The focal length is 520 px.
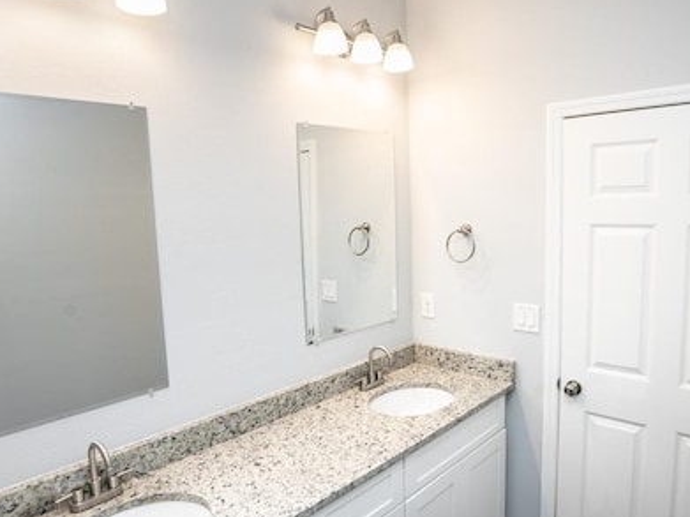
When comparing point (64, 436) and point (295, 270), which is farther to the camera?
point (295, 270)

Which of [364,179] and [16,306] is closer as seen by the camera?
[16,306]

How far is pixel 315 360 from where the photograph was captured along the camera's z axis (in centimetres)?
220

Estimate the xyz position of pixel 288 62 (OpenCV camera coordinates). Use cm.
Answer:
(-21, -76, 205)

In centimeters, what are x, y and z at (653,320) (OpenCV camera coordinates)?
(117, 23, 192)

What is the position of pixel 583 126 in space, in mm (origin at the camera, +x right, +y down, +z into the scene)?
(948, -524, 2035)

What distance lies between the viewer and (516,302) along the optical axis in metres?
2.30

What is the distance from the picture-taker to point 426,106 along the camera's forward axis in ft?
8.25

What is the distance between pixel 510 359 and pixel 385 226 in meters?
0.85

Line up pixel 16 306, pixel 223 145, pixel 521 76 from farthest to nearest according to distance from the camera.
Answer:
pixel 521 76, pixel 223 145, pixel 16 306

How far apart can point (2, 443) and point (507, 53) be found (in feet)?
7.41

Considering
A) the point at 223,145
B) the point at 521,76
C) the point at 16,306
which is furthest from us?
the point at 521,76

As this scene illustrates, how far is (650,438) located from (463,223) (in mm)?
1172

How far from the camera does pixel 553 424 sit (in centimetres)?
223

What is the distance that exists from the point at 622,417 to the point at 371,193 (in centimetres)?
142

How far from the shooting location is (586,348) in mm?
2103

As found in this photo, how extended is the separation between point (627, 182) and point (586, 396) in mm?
883

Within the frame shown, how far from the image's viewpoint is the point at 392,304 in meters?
2.55

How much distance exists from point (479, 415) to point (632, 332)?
70 centimetres

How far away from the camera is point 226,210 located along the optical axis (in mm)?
1869

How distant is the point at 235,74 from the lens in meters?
1.88

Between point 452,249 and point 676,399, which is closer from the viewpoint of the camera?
point 676,399

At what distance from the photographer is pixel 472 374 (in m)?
2.45
